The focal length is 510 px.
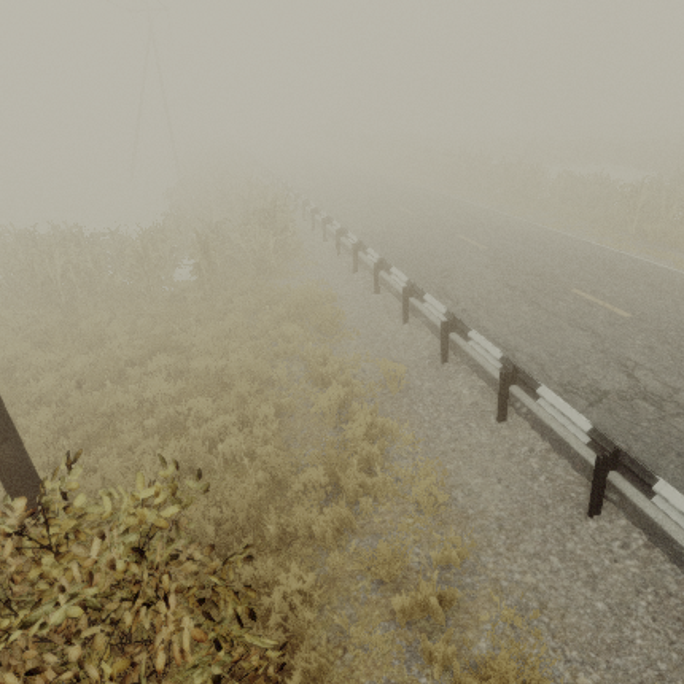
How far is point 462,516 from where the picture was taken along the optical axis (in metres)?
6.30

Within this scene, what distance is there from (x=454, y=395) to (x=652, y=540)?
3548 millimetres

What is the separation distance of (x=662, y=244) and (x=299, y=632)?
53.6 ft

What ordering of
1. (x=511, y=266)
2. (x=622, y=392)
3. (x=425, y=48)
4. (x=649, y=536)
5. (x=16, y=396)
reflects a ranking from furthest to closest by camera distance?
(x=425, y=48), (x=511, y=266), (x=16, y=396), (x=622, y=392), (x=649, y=536)

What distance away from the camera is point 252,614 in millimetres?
3661

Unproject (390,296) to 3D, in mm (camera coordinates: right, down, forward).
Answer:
(1250, -1207, 12927)

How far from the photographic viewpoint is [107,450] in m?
7.88

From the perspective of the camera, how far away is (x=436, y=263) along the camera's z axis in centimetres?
1460

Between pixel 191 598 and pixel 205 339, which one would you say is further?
pixel 205 339

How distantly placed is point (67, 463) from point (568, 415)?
5615mm

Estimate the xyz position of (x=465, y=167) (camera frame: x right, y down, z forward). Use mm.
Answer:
(6947, -9864, 27667)

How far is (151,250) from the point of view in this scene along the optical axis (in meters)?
14.3

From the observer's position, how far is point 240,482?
23.6 ft

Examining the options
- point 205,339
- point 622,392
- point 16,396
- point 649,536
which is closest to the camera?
point 649,536

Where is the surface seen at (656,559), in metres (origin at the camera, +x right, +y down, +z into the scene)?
(3.32, 2.26, 5.54)

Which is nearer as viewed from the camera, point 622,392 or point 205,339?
point 622,392

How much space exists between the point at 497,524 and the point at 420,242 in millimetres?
11896

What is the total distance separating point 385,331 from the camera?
11138 millimetres

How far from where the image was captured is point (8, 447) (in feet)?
15.6

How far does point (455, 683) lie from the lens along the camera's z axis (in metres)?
4.50

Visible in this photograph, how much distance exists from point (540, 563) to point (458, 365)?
14.3 feet

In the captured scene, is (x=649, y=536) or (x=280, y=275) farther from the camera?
(x=280, y=275)
